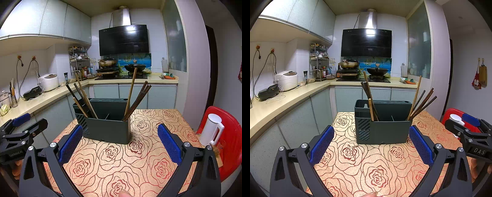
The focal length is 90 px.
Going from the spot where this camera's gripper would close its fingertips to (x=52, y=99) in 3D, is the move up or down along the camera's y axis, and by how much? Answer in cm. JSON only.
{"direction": "up", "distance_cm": 3.7}

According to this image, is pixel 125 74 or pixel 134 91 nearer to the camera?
pixel 134 91

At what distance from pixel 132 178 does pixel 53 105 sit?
2.681 ft

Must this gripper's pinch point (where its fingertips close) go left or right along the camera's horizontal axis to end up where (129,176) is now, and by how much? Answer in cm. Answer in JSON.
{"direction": "right", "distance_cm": 2.6}

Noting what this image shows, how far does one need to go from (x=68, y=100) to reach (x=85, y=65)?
36.09 inches

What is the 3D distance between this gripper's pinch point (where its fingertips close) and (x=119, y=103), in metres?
0.189

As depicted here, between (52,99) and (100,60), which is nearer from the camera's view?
(52,99)

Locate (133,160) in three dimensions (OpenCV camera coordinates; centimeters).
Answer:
(4.2, 20.0, 25.7)

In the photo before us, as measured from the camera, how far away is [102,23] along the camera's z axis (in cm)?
133.4

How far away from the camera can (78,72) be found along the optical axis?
1342 mm

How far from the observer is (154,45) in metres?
1.331

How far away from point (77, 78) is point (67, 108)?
2.357 ft

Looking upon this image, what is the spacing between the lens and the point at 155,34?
1.244 metres

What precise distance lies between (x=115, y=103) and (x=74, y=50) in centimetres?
139.6

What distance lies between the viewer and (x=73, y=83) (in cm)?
125.9

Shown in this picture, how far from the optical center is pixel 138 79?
1.104 m

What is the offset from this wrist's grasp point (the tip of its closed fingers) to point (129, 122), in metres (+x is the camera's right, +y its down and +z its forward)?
(0.032, 0.044, 0.197)

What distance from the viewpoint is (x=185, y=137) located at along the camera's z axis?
304mm

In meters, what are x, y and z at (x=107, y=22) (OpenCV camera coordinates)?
(-0.245, -1.448, 1.309)

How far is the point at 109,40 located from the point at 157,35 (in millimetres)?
844

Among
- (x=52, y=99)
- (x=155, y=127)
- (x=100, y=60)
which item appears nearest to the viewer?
(x=155, y=127)

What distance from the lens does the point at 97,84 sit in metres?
1.223

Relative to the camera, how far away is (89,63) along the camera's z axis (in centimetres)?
164.4

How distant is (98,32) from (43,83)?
134.4cm

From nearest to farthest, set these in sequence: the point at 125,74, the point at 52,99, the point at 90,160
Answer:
the point at 90,160 < the point at 52,99 < the point at 125,74

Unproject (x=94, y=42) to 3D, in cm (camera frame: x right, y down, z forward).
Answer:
(-48.9, -109.4, 152.3)

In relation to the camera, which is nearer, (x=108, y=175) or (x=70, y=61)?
(x=108, y=175)
